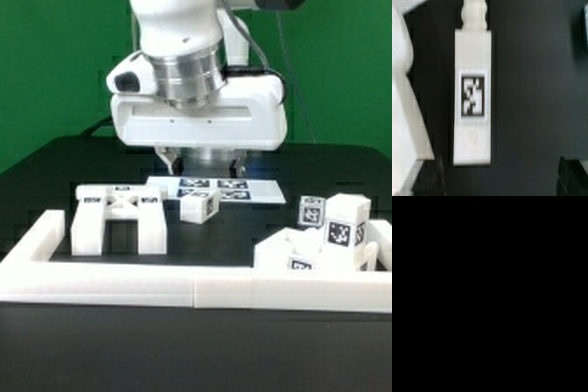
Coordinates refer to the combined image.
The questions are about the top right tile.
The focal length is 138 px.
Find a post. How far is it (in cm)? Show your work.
Pixel: (472, 131)
Edges: (455, 82), (490, 82)
Size in the image = 490 - 455 = 35 px
Physical size ~ 2.9 cm
Depth = focal length * physical size / size in the image = 138 * 2.9 / 35 = 11.4 cm
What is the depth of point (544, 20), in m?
0.152
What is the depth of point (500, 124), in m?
0.148
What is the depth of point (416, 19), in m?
0.146
